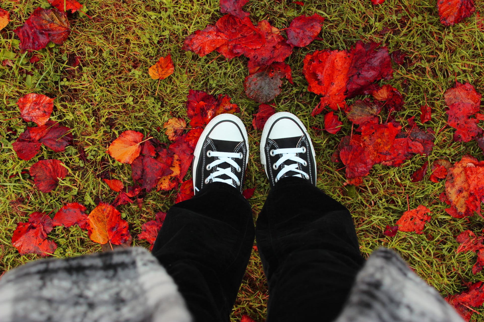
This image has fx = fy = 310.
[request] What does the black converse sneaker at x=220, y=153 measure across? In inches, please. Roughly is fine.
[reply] around 4 inches
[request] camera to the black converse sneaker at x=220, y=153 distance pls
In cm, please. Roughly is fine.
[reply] around 60 centimeters
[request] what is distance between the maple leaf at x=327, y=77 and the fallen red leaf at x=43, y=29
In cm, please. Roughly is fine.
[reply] around 52 centimeters
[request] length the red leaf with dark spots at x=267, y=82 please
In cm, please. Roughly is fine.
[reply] around 9 centimeters
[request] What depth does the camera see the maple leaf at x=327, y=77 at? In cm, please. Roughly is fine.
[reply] around 54 centimeters
